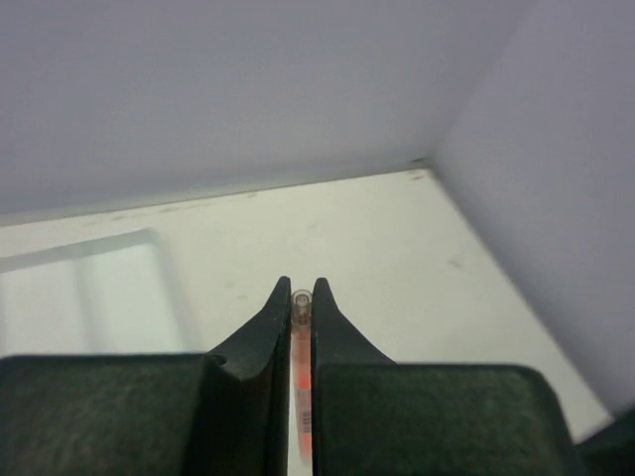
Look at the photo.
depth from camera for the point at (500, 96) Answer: The depth is 79.0 cm.
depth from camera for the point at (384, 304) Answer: The depth is 67.4 cm.
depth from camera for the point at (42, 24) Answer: The depth is 41.5 cm.
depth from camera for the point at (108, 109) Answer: The depth is 52.5 cm.
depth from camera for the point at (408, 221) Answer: The depth is 81.4 cm.
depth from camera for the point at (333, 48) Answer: The depth is 59.6 cm.
